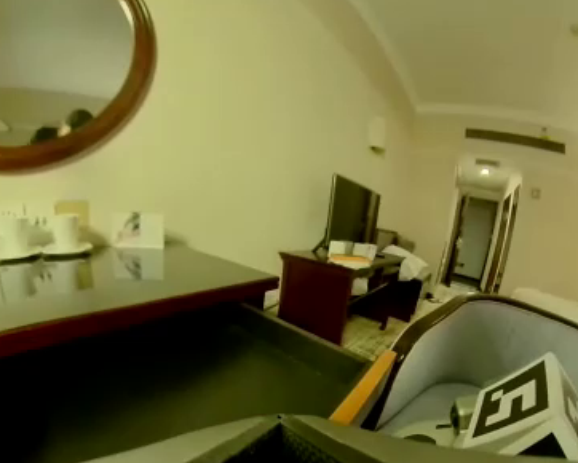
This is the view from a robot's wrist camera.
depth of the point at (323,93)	1.5 metres.
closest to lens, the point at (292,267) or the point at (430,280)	The point at (292,267).
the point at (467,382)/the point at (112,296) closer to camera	The point at (112,296).
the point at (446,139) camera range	3.1 metres.
